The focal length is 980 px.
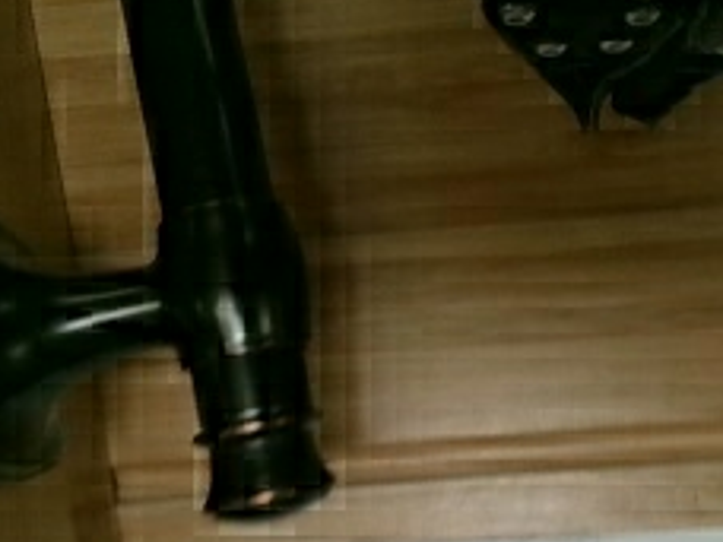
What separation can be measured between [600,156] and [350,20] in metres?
0.075

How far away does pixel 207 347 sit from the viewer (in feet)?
0.603

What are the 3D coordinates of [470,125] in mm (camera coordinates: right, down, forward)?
(28, -38, 252)

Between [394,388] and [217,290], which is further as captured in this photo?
[394,388]

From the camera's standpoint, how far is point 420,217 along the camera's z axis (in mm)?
250

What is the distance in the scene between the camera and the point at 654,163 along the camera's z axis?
0.803 feet

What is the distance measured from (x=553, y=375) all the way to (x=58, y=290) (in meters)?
0.119

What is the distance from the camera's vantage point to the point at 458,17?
0.842 ft

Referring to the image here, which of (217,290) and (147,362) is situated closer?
(217,290)

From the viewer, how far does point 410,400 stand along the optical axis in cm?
24.3

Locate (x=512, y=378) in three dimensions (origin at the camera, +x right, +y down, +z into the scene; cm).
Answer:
(3.7, 2.7, 24.1)

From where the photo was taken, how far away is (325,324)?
249mm

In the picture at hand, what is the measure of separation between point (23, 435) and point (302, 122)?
0.359 feet

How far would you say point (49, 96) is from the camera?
0.876 feet

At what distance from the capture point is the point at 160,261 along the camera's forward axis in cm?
18.9

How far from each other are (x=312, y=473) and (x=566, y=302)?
0.091 m

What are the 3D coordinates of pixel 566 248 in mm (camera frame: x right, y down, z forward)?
(52, -6, 244)

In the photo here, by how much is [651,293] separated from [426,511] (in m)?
0.078

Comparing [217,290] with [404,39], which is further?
[404,39]

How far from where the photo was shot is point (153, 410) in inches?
9.77

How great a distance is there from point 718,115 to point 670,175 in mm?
20
